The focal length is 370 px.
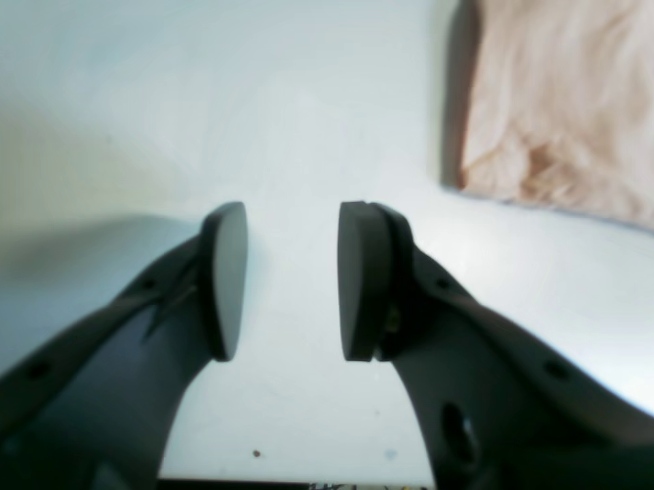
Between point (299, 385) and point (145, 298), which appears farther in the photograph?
point (299, 385)

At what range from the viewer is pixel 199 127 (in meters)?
0.126

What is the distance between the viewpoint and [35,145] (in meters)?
0.109

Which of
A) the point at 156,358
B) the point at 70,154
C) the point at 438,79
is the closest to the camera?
the point at 156,358

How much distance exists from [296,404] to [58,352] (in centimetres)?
9.0

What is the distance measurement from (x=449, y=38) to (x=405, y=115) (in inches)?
1.68

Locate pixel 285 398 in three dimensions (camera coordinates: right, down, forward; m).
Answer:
(-0.015, 0.055, 0.131)

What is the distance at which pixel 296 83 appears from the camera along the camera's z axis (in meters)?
0.139

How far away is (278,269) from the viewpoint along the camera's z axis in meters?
0.132

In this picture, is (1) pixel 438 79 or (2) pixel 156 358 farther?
(1) pixel 438 79

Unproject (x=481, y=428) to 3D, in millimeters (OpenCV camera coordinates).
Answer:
(27, 33, 67)

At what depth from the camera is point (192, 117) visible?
0.125 meters

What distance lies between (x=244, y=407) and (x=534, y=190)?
15.2cm

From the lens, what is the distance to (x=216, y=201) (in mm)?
126

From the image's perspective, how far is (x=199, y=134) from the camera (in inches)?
4.96

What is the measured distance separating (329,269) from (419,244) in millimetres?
40

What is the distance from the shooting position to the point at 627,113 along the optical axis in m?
0.198
